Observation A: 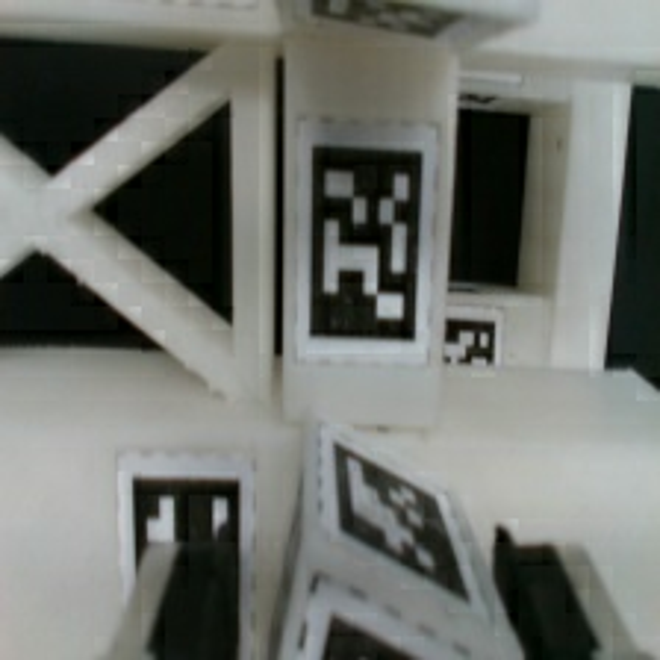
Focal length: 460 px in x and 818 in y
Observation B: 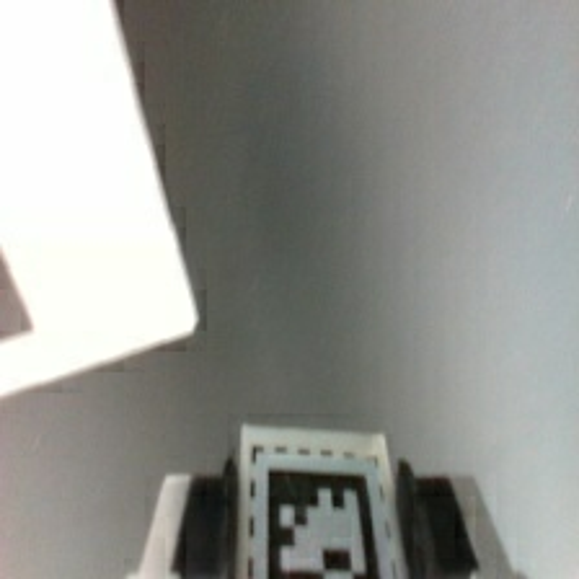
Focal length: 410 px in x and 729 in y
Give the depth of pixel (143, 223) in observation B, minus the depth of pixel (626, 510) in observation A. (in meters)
0.031
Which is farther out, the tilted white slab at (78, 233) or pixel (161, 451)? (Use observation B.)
pixel (161, 451)
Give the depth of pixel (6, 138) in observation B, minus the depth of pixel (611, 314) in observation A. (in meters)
-0.077
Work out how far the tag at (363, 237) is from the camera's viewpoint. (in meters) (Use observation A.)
0.087
